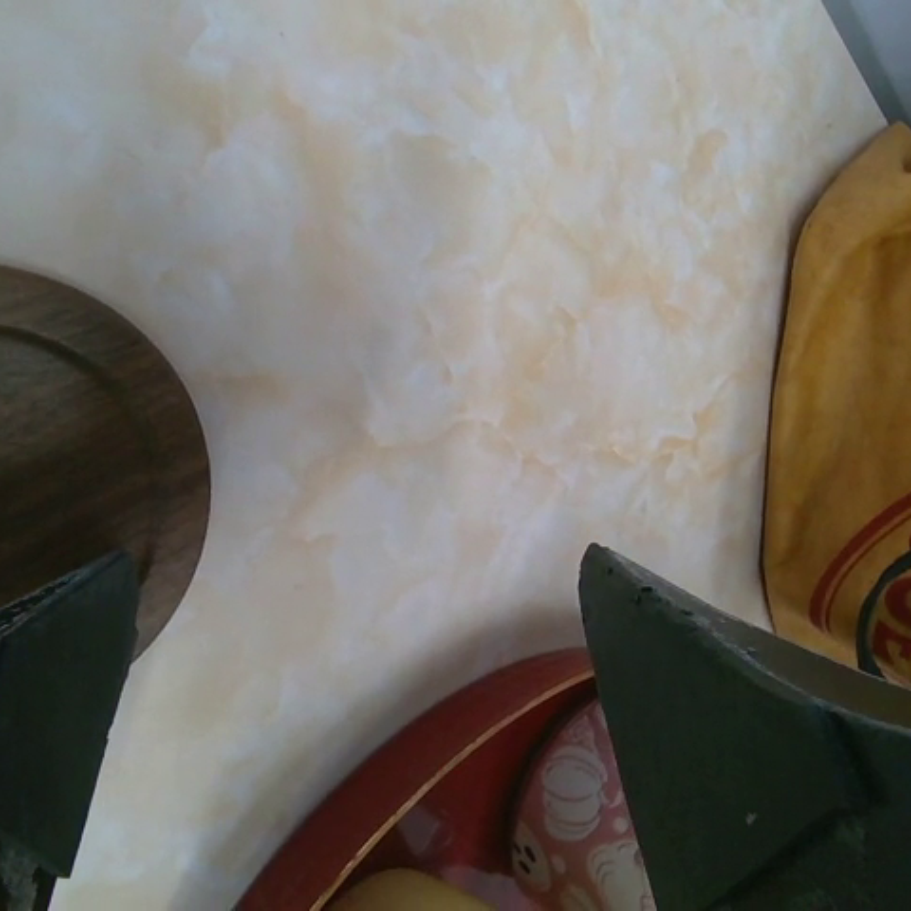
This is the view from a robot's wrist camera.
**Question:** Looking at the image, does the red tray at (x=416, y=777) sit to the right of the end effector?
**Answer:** yes

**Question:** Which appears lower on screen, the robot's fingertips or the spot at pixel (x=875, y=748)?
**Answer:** the spot at pixel (x=875, y=748)

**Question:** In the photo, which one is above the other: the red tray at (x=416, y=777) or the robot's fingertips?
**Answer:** the robot's fingertips

